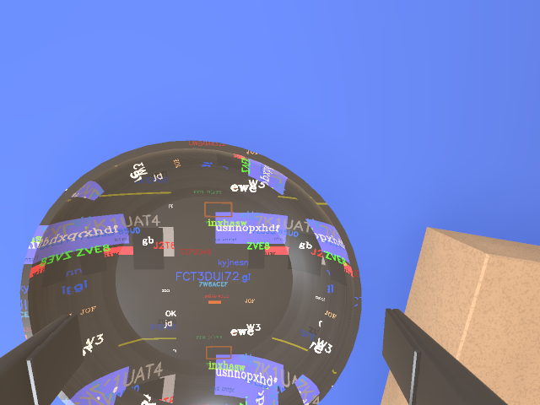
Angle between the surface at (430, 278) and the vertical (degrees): 0°
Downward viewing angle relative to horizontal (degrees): 80°
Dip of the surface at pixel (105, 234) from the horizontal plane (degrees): 39°
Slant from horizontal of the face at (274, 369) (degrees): 43°
